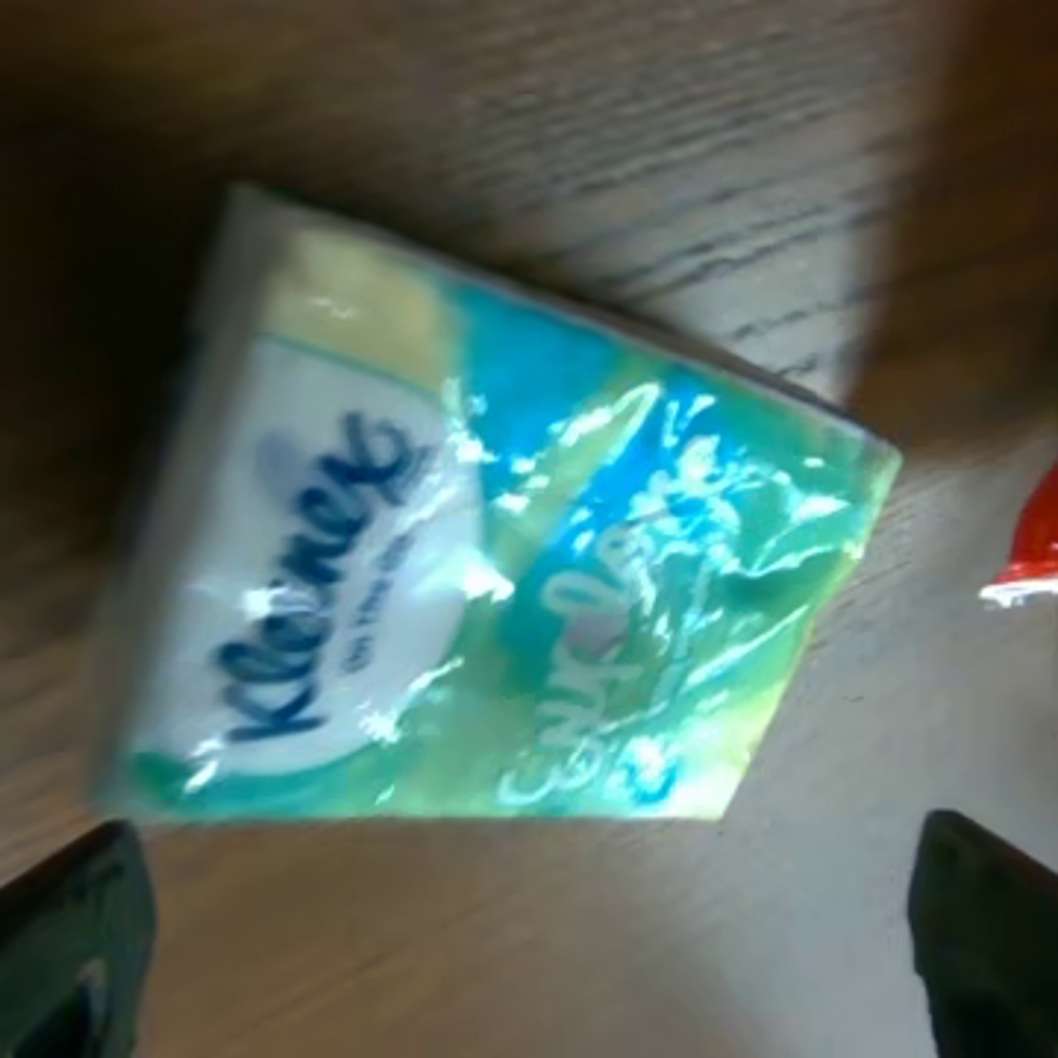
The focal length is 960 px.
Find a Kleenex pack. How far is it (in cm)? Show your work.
Location: (506, 524)
Opposite edges: (410, 816), (572, 313)
Span in the image = sqrt((572 - 410)**2 + (816 - 313)**2) = 528 px
Actual span ~ 5.1 cm
Depth = focal length * actual span / span in the image = 960 * 5.1 / 528 = 9.3 cm
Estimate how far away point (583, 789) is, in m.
0.104
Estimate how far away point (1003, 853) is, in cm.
8.1
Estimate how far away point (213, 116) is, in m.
0.084
